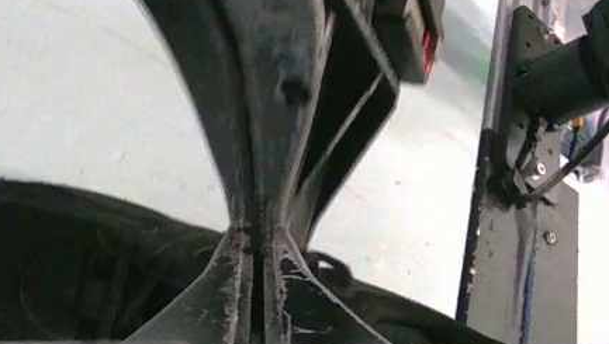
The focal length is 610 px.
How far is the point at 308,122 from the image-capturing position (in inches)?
5.95

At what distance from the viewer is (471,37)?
1.765 ft

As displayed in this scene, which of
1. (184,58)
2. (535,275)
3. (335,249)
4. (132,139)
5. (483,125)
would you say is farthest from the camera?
(483,125)

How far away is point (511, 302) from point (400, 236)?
0.109m

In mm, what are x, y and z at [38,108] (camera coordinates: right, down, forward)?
(-126, -30, 279)

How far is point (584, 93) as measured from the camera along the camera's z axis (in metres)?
0.495

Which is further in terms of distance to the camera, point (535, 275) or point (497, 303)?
point (535, 275)

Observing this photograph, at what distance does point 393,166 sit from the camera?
42.0cm

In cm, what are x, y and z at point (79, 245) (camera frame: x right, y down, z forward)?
(-7.6, 2.5, 20.1)

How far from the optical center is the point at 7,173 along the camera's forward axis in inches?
10.30

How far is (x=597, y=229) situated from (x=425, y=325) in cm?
35.9

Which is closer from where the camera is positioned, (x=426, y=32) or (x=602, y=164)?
(x=426, y=32)

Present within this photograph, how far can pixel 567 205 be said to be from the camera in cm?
53.4

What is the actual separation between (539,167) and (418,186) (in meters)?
0.138

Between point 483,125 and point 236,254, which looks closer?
point 236,254

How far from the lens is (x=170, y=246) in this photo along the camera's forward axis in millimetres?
218

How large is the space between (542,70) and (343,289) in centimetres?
36.0

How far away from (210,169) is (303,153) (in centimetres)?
17.1

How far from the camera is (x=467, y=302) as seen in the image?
1.376ft

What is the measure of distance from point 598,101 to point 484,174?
113 millimetres

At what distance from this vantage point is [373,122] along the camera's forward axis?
0.199 meters

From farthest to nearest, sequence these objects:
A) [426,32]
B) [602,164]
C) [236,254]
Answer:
1. [602,164]
2. [426,32]
3. [236,254]

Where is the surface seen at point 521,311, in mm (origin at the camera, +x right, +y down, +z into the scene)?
(157, 101, 450)
